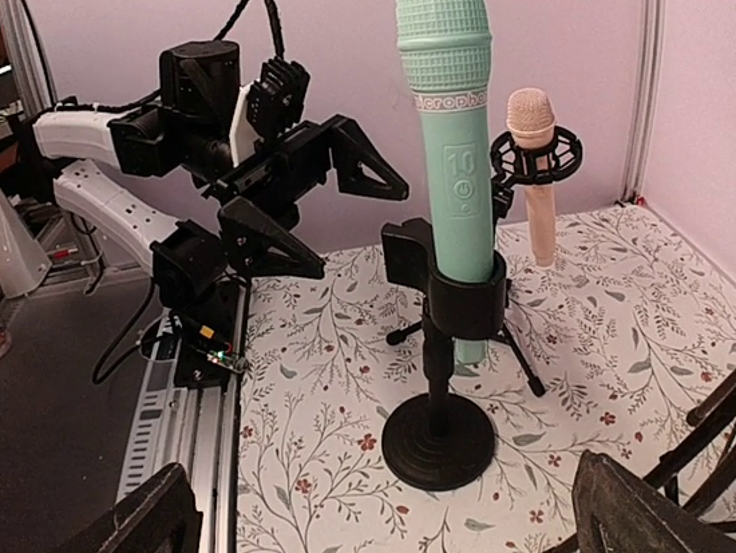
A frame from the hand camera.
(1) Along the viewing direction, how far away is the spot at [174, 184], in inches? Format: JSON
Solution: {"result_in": 26.9}
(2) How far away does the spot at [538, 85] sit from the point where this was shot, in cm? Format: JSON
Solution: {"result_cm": 66.9}
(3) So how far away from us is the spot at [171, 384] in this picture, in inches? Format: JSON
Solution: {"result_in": 20.2}
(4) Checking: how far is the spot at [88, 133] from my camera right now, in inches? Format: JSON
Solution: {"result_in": 16.2}
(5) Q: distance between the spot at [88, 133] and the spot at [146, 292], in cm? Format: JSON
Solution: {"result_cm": 32.1}
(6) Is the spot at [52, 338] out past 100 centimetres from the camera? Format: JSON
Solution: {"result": false}
